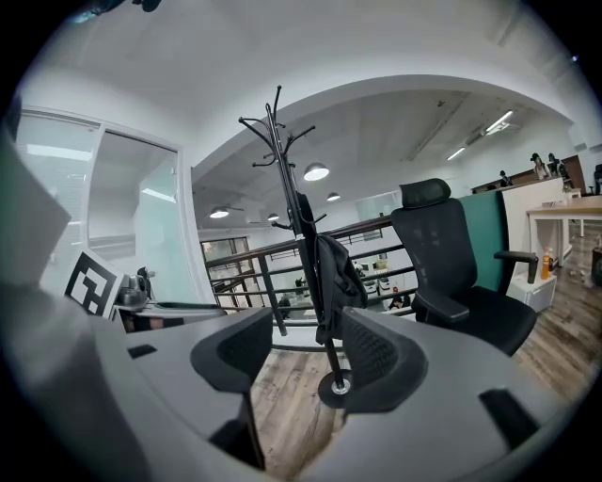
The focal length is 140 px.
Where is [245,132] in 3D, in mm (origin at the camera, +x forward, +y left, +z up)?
(1145, 588, 1055)

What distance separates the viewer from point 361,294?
489mm

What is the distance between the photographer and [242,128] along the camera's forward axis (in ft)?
3.65

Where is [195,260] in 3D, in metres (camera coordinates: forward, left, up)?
(1.233, 1.117, -0.214)

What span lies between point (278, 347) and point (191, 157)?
2322mm

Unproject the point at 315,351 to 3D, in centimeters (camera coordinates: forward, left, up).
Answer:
(101.4, -9.1, -94.5)

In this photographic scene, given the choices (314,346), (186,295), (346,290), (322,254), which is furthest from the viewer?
(186,295)

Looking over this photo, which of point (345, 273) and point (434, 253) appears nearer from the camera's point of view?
point (345, 273)

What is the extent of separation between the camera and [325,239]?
1.837 ft

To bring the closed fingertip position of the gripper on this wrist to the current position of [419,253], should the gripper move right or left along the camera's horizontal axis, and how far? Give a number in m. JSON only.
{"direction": "right", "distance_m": 0.607}

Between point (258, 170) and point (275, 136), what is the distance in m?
3.73

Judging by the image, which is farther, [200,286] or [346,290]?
[200,286]

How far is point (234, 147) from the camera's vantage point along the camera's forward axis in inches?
51.07

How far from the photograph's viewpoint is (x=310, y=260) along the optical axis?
0.60m

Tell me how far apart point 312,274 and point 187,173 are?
178.0 cm

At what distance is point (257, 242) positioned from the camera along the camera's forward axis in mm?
6685

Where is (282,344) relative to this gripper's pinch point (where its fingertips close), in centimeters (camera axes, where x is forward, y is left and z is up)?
(102.7, 19.7, -91.6)

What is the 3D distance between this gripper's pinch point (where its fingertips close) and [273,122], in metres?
0.81

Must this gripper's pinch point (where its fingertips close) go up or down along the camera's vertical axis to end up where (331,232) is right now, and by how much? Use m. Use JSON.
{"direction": "up", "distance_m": 0.099}

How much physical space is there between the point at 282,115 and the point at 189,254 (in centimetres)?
162.8

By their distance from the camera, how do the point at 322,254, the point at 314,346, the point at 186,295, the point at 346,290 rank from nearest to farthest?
the point at 346,290
the point at 322,254
the point at 314,346
the point at 186,295

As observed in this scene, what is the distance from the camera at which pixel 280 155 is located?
59.0 cm

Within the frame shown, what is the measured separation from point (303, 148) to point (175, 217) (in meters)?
3.36

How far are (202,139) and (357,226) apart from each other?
6.419ft

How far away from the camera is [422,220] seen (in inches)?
25.89

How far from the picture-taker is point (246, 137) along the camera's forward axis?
1.23 metres

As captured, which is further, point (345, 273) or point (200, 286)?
point (200, 286)
